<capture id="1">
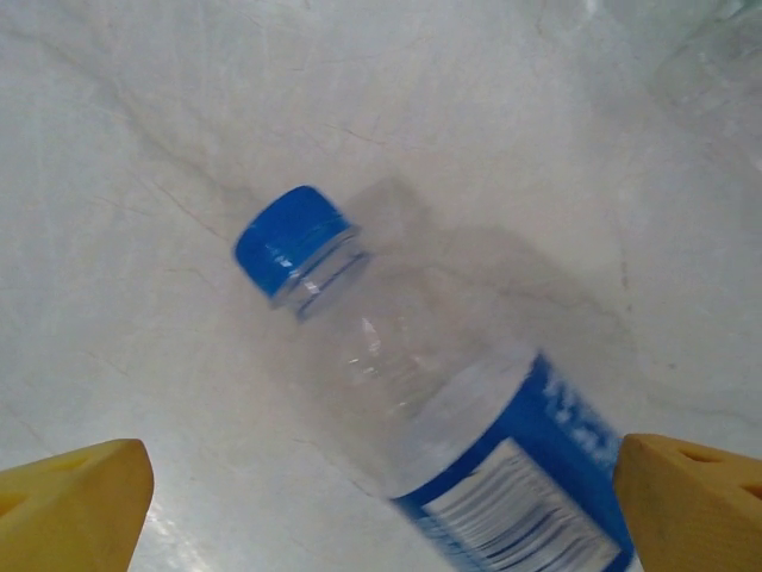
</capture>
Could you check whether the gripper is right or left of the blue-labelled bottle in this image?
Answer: Left.
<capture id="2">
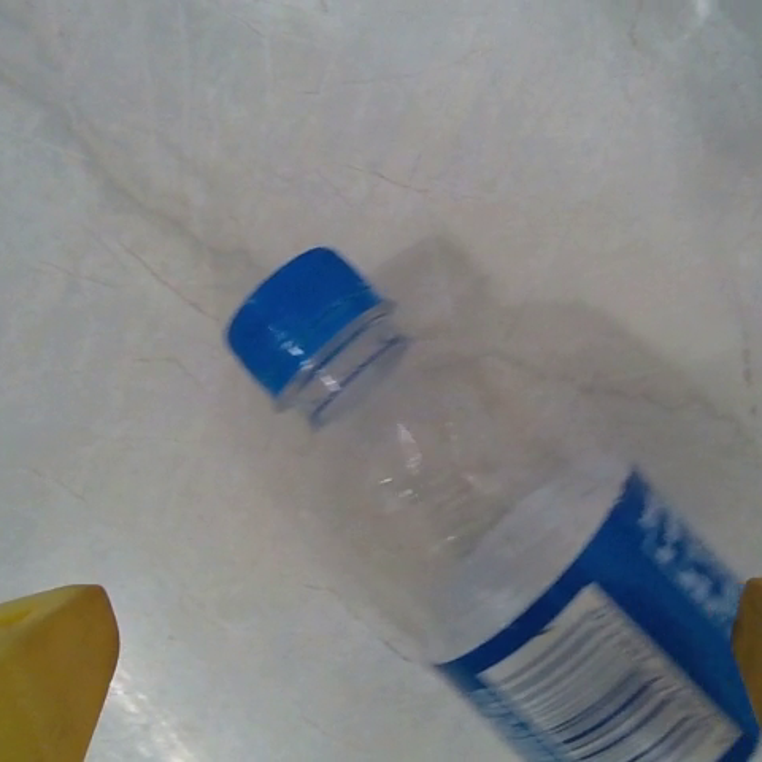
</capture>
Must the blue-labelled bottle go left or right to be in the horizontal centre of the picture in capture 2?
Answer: Left.
